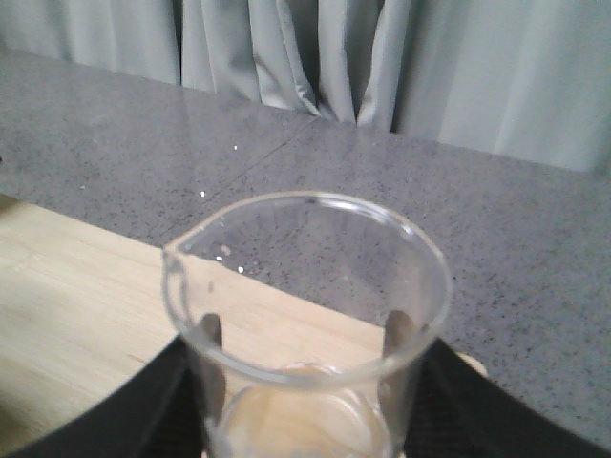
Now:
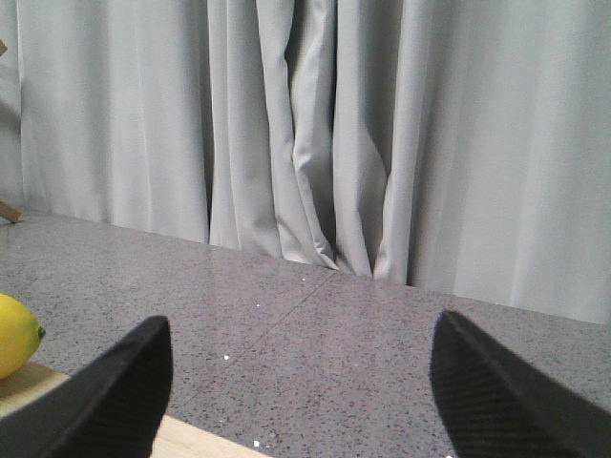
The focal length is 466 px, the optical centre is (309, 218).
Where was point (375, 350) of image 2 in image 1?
[355, 191]
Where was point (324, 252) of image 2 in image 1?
[306, 96]
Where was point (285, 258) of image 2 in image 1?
[264, 102]
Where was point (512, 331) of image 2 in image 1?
[493, 176]
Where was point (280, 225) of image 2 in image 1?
[258, 66]
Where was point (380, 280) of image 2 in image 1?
[364, 126]
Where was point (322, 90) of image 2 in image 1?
out of view
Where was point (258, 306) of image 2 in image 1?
[235, 148]
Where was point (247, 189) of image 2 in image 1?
[221, 21]
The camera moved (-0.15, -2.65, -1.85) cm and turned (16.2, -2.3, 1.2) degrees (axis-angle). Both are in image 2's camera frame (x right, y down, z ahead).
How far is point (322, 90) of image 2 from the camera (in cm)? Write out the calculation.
Match in image 1: out of view, so can't triangulate
Depth by eye ≈ 52.1 cm
